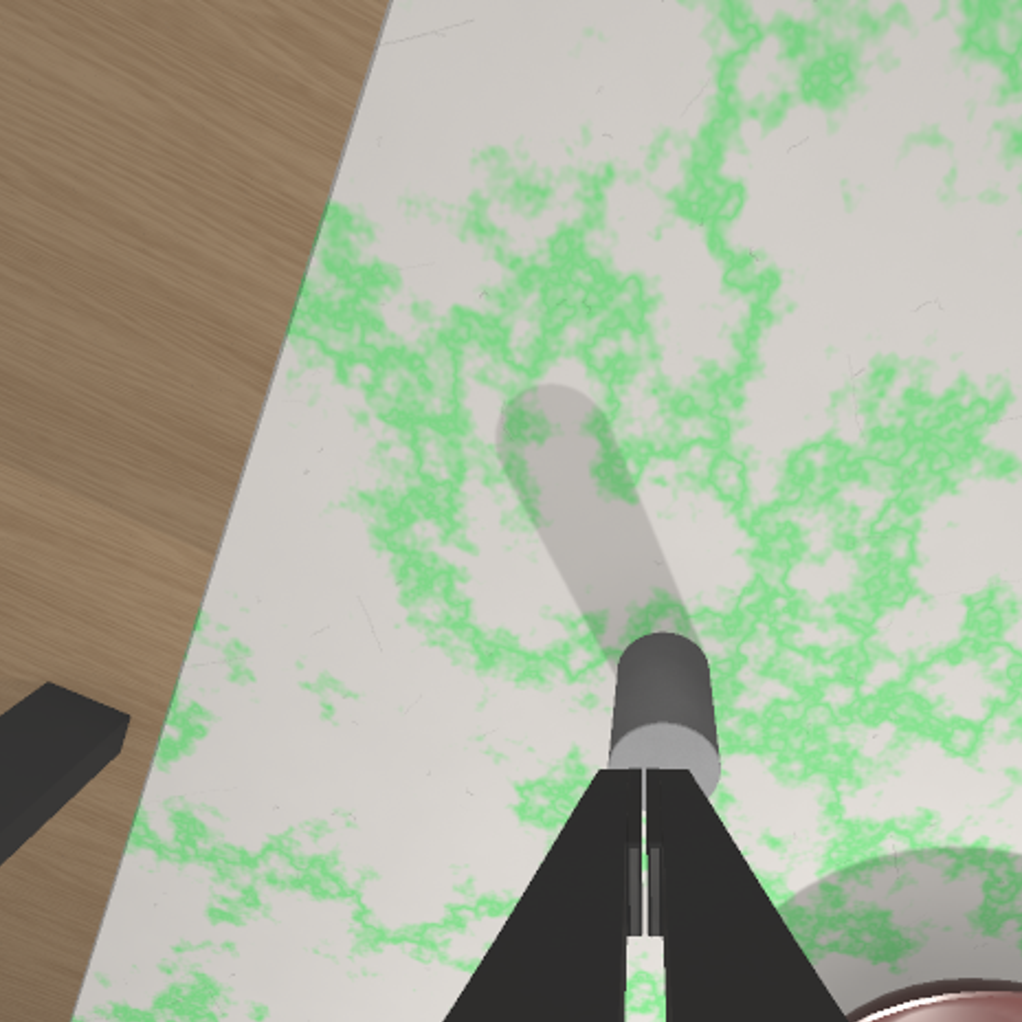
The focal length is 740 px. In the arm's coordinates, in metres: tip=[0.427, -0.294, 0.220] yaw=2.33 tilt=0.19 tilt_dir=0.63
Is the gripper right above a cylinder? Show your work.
Cylinder: pixel (664, 711)
Spot straight below the gripper: (652, 502)
Error right in the image ~ 0.005 m
Error up in the image ~ -0.053 m
Image right, in the arm's axes = (cos(yaw), sin(yaw)) = (cos(2.33), sin(2.33)) = (-0.688, 0.725)
Image up, in the arm's axes = (-sin(yaw), cos(yaw)) = (-0.725, -0.688)
Move = error right * image right + error up * image up = 0.005 * (-0.688, 0.725) + (-0.053) * (-0.725, -0.688) = (0.035, 0.040) m
Goal = tip + move = (0.427, -0.294) + (0.035, 0.040) = (0.462, -0.254) m
Length of the move = sqrt(0.035**2 + 0.040**2) = 0.053 m
Lined up (within 0.02 m)? 0.053 >= 0.02, so no
